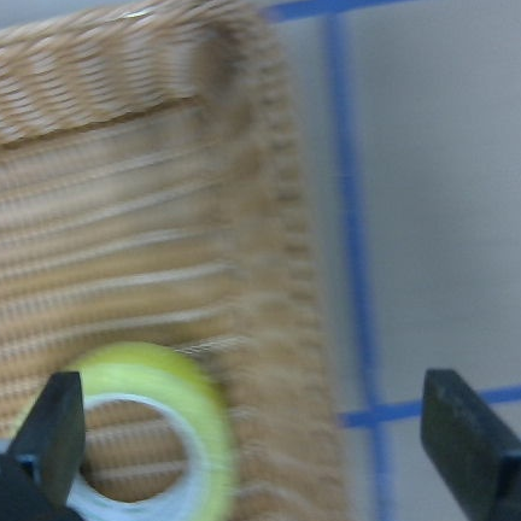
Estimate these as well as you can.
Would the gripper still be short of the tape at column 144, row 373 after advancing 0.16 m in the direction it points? No.
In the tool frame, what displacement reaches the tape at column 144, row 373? 5.0 cm to the left, then 5.4 cm down, then 12.7 cm forward.
